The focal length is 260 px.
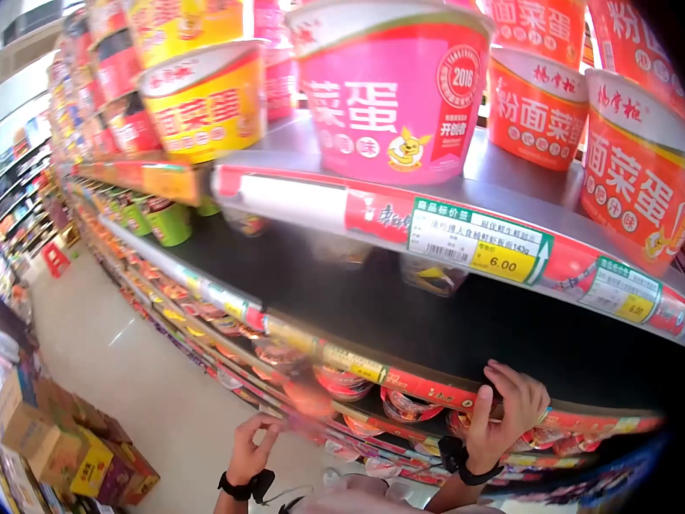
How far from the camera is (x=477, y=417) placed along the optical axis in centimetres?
22.3

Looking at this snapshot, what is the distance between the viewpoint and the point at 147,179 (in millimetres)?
269

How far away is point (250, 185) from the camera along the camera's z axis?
19.0cm

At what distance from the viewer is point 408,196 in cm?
14.6

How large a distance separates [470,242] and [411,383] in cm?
22.0

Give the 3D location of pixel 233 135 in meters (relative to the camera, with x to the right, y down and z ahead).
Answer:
(-0.099, -0.113, 0.211)

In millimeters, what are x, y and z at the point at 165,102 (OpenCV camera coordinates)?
(-163, -147, 174)

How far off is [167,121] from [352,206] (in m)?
0.186

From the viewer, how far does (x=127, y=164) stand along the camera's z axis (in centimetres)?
28.8

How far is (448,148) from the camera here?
13.7 centimetres

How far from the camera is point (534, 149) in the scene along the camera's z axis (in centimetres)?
19.4

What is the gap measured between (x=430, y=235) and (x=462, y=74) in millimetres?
93

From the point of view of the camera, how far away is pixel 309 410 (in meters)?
0.622

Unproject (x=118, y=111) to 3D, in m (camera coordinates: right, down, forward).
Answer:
(-0.314, -0.211, 0.227)

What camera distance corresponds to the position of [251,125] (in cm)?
22.6
